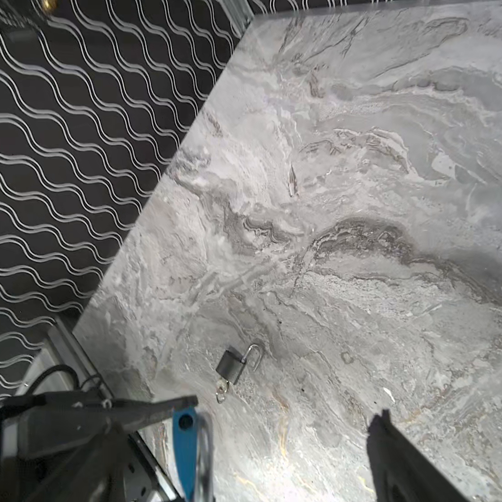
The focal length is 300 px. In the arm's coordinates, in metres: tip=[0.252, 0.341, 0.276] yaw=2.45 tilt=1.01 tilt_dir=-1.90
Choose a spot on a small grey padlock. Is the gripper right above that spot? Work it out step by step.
Small grey padlock: at (235, 365)
Going straight down, the gripper lands at: (374, 422)
Gap right in the image ~ -0.156 m
Gap up in the image ~ 0.061 m
Image right, in the arm's axes = (cos(yaw), sin(yaw)) = (cos(2.45), sin(2.45)) = (-0.770, 0.638)
Image up, in the arm's axes = (-sin(yaw), cos(yaw)) = (-0.638, -0.770)
Move = gap right * image right + gap up * image up = -0.156 * (-0.770, 0.638) + 0.061 * (-0.638, -0.770) = (0.081, -0.146) m
New position = tip + move = (0.252, 0.341) + (0.081, -0.146) = (0.333, 0.195) m
Distance to move = sqrt(0.081**2 + (-0.146)**2) = 0.167 m
Lined up (within 0.02 m)? 0.167 >= 0.02, so no
